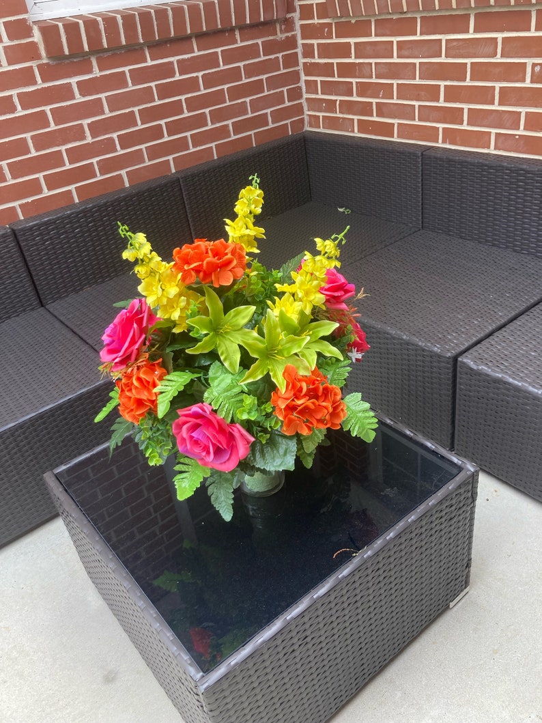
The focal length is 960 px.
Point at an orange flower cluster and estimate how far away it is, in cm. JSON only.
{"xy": [308, 403], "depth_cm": 156.2}
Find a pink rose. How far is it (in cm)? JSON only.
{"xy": [210, 437], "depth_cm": 156.7}
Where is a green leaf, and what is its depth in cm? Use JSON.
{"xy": [224, 391], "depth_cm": 163.7}
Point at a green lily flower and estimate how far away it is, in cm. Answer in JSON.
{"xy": [223, 330], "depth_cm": 164.8}
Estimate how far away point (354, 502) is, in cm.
185.7
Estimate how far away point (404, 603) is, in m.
1.875
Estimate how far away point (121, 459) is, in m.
2.082
